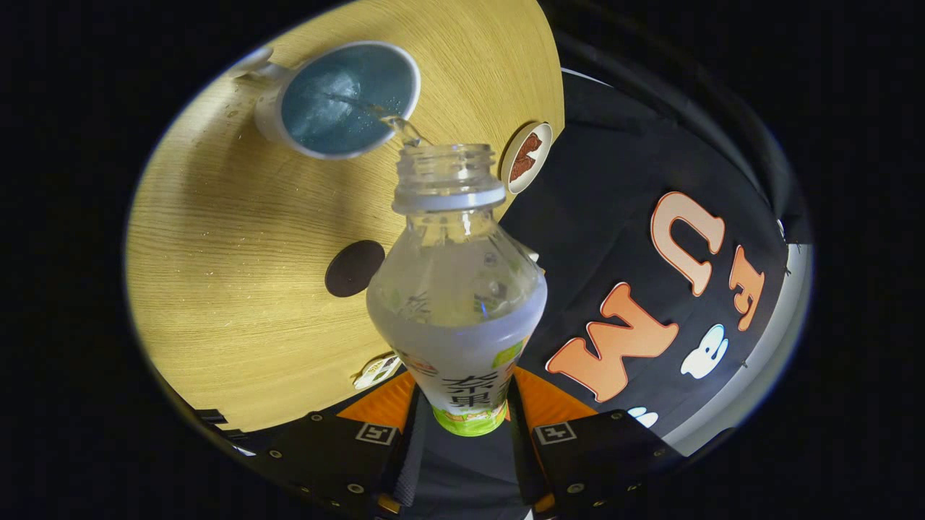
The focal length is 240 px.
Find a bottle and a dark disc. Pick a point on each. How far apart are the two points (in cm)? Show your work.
Bottle: pixel (457, 304), depth ≈ 6.6 cm
Dark disc: pixel (353, 267), depth ≈ 34.9 cm
Gap across the image ≈ 18.5 cm
Depth gap = 34.9 - 6.6 = 28.3 cm
Distance = sqrt(gap across the image^2 + depth gap^2) = sqrt(18.5^2 + 28.3^2) = 33.8 cm
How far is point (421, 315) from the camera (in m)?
0.07
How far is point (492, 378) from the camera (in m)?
0.08
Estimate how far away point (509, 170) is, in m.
0.43
